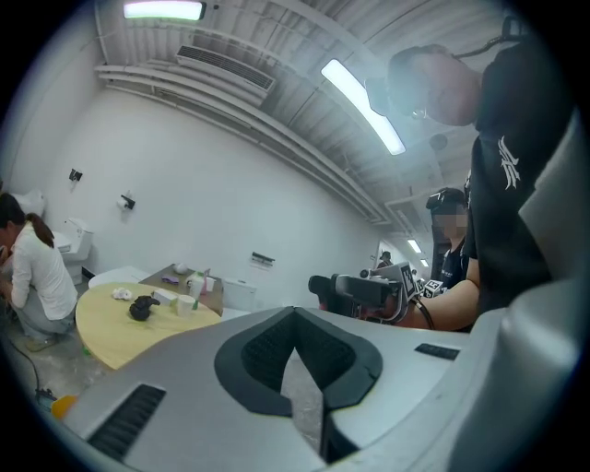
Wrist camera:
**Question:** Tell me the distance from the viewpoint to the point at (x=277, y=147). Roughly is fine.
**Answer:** approximately 1.8 metres

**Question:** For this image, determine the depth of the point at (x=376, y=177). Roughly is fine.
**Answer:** approximately 2.1 metres

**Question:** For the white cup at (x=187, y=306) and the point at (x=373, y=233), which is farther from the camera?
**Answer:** the point at (x=373, y=233)

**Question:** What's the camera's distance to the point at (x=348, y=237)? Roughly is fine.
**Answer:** approximately 2.6 metres

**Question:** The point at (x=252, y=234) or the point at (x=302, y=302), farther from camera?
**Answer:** the point at (x=302, y=302)

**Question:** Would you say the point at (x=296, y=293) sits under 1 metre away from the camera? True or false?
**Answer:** false

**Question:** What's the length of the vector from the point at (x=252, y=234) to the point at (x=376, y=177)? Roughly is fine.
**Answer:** approximately 2.2 metres

